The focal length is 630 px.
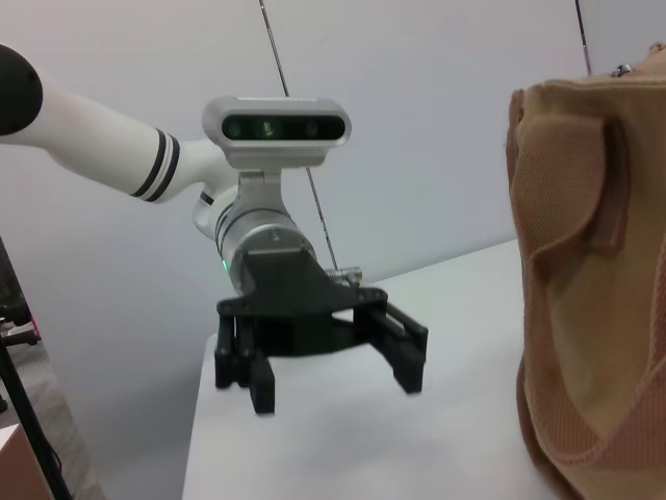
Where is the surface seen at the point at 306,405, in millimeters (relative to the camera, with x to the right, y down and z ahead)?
(-29, 134, 547)

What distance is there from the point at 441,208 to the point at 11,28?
57.4 centimetres

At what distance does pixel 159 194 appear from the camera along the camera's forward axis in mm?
545

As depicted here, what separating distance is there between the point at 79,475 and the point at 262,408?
197.9 centimetres

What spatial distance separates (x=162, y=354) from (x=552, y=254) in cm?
62.6

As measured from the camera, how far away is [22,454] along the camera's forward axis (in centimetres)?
131.0

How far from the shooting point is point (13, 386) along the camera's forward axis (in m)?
1.39

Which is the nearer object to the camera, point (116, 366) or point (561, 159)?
point (561, 159)

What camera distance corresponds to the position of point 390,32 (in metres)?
0.81

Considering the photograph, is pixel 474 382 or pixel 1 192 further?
pixel 1 192

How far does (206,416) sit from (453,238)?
436 mm

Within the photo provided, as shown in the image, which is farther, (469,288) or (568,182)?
(469,288)

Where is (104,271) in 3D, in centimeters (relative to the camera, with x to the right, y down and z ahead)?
(-30.2, 2.5, 81.4)

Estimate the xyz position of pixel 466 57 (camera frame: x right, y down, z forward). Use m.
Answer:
(0.166, -0.254, 0.833)

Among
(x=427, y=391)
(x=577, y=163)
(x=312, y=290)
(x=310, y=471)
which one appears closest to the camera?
(x=577, y=163)

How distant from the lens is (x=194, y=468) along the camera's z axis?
1.622 ft

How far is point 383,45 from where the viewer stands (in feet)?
2.67

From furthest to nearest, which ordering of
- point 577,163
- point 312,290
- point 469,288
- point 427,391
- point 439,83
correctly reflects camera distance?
point 439,83
point 469,288
point 427,391
point 312,290
point 577,163

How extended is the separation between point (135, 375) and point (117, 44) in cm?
42.2

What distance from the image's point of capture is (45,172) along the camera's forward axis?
0.78 meters

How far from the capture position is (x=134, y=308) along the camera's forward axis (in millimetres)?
828

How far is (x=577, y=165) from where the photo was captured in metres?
0.32

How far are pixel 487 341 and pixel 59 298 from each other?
547 mm
